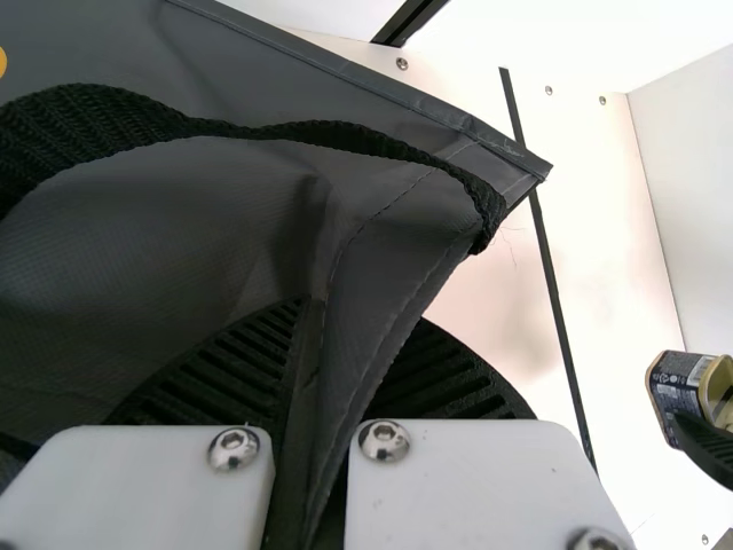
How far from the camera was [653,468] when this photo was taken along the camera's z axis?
0.595m

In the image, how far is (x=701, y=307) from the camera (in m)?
0.670

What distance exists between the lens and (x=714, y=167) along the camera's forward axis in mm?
638

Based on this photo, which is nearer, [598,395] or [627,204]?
[598,395]

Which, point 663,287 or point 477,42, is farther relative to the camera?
point 663,287

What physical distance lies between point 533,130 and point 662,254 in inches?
12.89

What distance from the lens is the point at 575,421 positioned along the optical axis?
0.525 m

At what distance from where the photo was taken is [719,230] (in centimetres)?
63.8

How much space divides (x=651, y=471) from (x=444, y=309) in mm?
407

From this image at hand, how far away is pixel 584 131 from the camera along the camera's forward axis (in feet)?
2.096

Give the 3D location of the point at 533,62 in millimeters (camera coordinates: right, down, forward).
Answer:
(213, -262, 565)

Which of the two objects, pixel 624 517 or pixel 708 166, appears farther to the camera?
pixel 708 166

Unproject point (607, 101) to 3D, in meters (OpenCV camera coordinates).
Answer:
(0.375, -0.259, 0.689)

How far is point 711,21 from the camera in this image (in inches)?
21.39

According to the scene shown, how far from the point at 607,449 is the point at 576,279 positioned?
0.704ft

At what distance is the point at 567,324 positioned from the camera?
545mm

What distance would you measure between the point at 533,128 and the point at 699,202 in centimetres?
30.4
